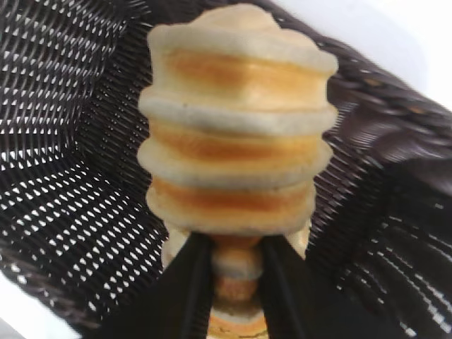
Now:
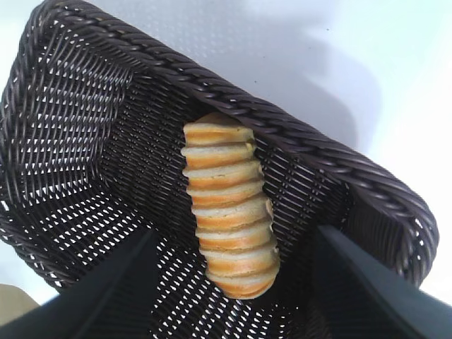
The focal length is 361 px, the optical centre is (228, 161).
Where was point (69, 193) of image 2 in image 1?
[36, 162]
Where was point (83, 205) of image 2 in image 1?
[54, 178]
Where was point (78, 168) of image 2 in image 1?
[49, 131]
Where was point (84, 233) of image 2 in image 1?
[57, 214]
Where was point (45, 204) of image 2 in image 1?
[5, 174]
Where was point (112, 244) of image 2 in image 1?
[93, 230]
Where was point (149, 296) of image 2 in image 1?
on the gripper
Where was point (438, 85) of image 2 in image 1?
out of view
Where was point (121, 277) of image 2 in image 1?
on the gripper
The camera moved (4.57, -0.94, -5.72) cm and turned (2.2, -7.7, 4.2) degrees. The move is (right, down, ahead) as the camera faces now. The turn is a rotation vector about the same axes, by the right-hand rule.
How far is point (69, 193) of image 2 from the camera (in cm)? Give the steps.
In image 1: (36, 162)
Lens distortion: small
With the camera's turn undone = (36, 162) rotated by (-2.2, 7.7, -4.2) degrees = (95, 187)
Shift in x = 95 - 69 = 26 px
Pixels from centre = 95 - 228 = -133 px
Depth = (focal length * move right - pixels from centre * move ahead) / shift = (361 * 4.57 - (-133) * (-5.72)) / 26 = (1649.77 - 760.76) / 26 = 889.01 / 26 = 34.2 cm
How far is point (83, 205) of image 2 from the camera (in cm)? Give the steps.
In image 1: (54, 178)
Lens distortion: small
With the camera's turn undone = (54, 178) rotated by (-2.2, 7.7, -4.2) degrees = (112, 201)
Shift in x = 112 - 83 = 29 px
Pixels from centre = 112 - 228 = -116 px
Depth = (focal length * move right - pixels from centre * move ahead) / shift = (361 * 4.57 - (-116) * (-5.72)) / 29 = (1649.77 - 663.52) / 29 = 986.25 / 29 = 34.0 cm
